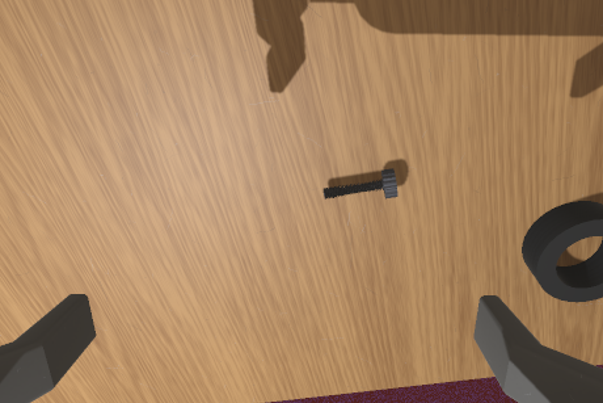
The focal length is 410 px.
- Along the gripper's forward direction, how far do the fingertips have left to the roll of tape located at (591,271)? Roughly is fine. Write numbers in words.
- one hundred three millimetres
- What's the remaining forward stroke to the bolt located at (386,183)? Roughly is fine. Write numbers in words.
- ninety-four millimetres
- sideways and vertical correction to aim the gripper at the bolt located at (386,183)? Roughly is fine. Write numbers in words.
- right forty-two millimetres; up eleven millimetres
